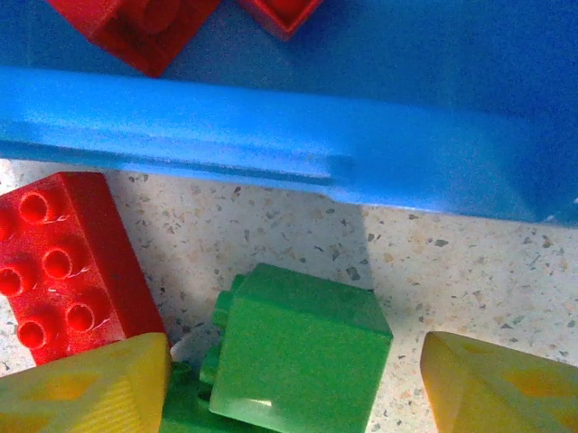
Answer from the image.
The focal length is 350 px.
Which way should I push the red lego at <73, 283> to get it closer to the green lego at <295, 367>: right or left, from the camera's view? Right.
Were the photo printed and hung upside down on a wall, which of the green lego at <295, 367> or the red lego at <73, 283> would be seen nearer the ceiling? The green lego.
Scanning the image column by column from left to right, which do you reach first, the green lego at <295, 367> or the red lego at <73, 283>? The red lego.
